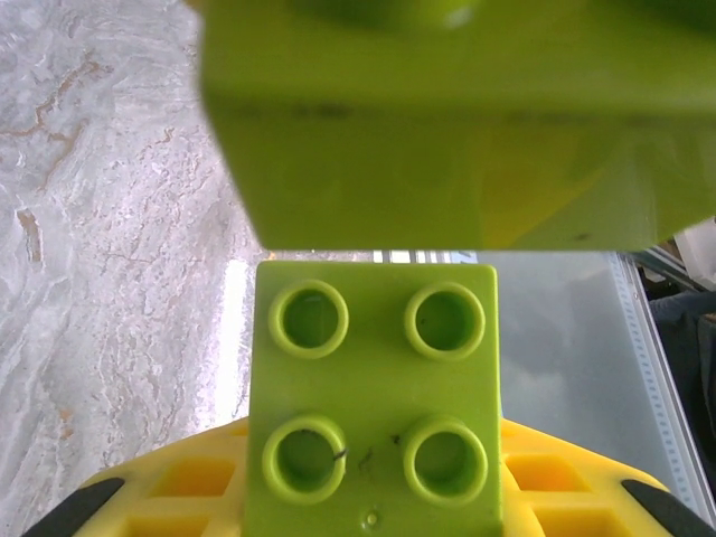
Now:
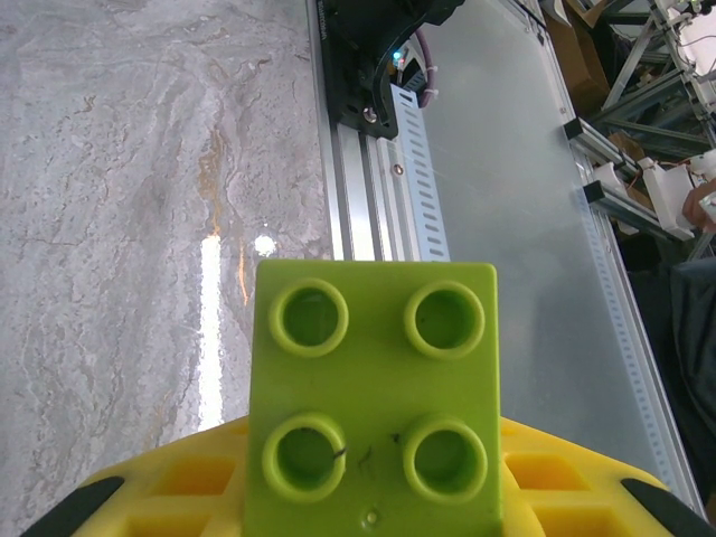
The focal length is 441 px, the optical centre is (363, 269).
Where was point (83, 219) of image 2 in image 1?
[157, 239]
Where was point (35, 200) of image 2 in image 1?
[118, 220]
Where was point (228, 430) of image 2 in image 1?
on the gripper
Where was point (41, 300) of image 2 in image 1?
[118, 311]
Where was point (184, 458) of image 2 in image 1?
on the gripper
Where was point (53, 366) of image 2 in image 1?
[124, 373]
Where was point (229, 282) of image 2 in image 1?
hidden
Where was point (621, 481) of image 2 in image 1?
on the gripper
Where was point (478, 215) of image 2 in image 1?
[510, 255]
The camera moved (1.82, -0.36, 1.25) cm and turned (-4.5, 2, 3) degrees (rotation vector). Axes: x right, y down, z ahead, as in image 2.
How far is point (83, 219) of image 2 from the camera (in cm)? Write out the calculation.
In image 1: (157, 239)
Lens distortion: small
Without the rotation = (157, 239) rotated by (4.5, -2, -3) degrees = (134, 215)
Shift in x = 134 − 83 = 51 px
Pixels from centre = 134 − 363 = -229 px
Depth = (focal length × move right − pixels from centre × move ahead) ÷ shift = (441 × 1.82 − (-229) × 1.25) ÷ 51 = (802.62 − (-286.25)) ÷ 51 = 1088.87 ÷ 51 = 21.4 cm
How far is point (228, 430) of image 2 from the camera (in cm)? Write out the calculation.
In image 1: it moves with the camera, so can't triangulate
Depth ≈ 7.8 cm
